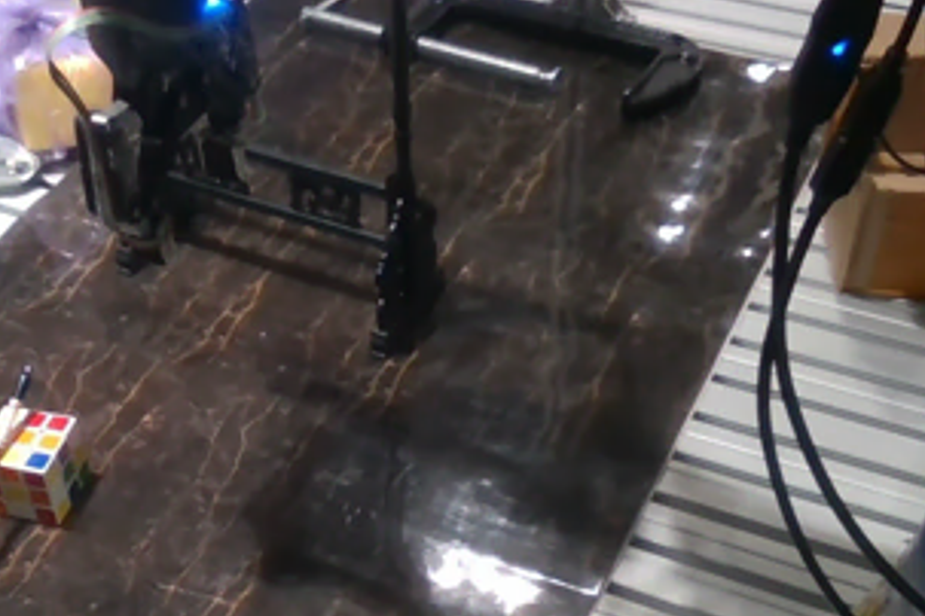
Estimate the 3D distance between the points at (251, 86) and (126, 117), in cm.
11.5
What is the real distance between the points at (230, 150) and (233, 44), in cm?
6.7
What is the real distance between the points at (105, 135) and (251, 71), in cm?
13.8
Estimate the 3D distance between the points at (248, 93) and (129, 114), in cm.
11.2
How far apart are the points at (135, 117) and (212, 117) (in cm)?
10.1
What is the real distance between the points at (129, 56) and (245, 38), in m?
0.107
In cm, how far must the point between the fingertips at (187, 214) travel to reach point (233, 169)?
4.4
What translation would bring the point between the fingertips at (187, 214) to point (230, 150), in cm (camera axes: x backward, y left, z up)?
-0.8, -2.5, 4.0
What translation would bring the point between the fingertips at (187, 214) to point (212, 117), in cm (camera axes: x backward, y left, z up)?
0.2, -1.5, 5.7
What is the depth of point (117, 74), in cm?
72.8
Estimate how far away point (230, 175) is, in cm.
85.5
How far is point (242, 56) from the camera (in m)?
0.807
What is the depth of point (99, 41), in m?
0.720
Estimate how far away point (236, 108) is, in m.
0.818
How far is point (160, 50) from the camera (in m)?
0.713
